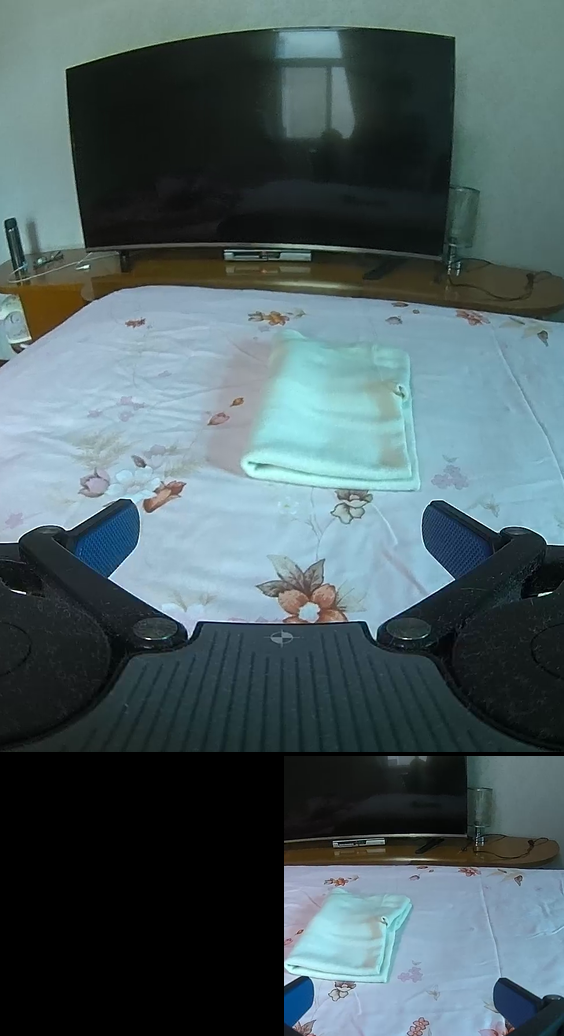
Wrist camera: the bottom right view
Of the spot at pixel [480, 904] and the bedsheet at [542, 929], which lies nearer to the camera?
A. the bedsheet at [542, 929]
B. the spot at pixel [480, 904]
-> A
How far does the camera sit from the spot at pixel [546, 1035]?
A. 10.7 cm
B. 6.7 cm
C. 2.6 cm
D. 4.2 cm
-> B
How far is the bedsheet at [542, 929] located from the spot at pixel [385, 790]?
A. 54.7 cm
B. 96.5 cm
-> B
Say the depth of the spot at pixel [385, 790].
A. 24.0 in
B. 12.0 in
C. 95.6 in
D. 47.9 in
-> D
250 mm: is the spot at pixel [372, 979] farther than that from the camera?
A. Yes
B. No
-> A
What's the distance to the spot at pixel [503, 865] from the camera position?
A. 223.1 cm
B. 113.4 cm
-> B
